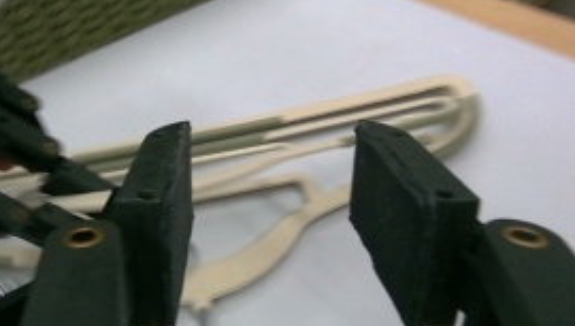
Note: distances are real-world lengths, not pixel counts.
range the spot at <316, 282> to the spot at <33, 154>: 153 mm.
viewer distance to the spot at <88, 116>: 337 mm.
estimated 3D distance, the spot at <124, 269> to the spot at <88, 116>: 303 mm.
